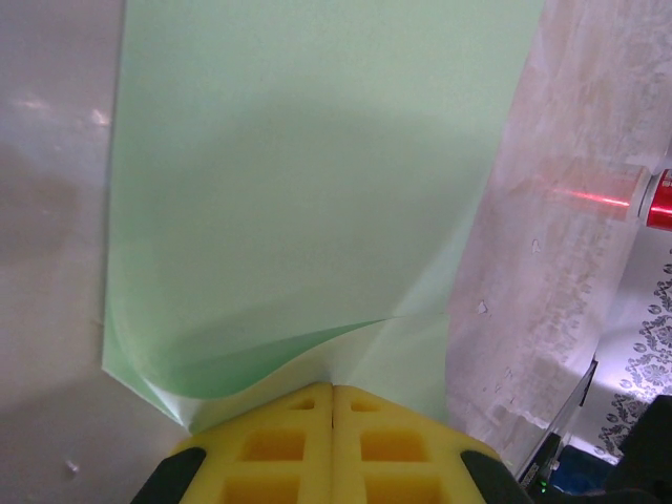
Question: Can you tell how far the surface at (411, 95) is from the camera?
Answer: 8.5 cm

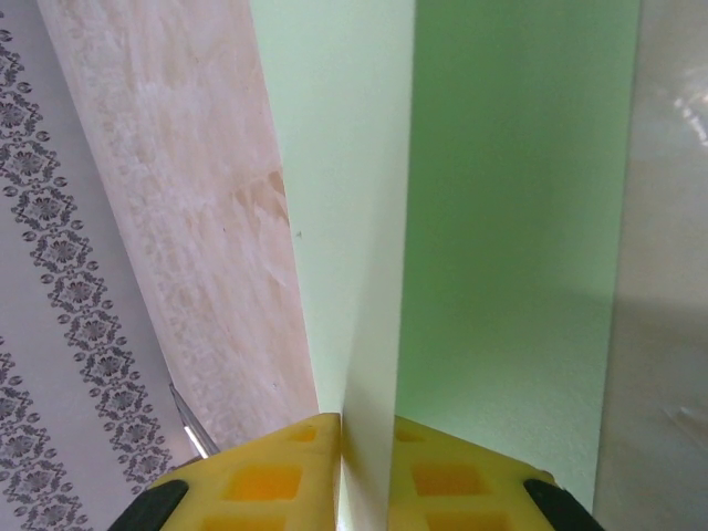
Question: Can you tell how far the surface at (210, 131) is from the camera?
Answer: 18.0 cm

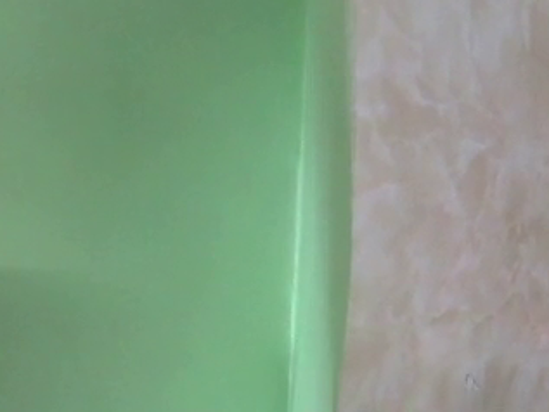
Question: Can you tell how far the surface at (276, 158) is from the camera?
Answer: 16.8 cm

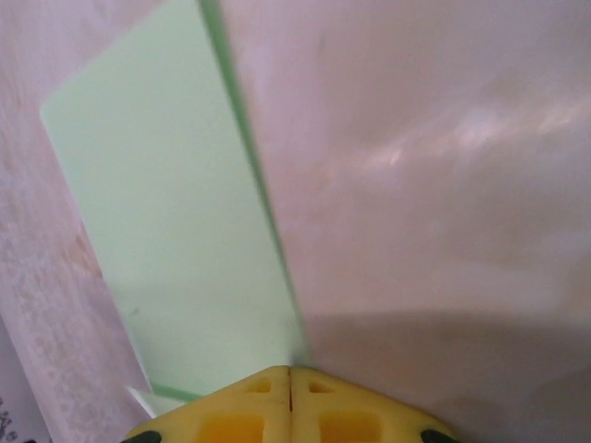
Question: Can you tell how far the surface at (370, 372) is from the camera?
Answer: 7.5 cm

